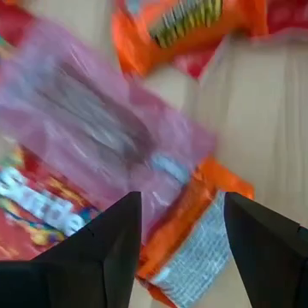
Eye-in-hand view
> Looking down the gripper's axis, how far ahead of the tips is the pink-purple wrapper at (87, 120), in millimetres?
40
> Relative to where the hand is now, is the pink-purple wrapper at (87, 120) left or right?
left
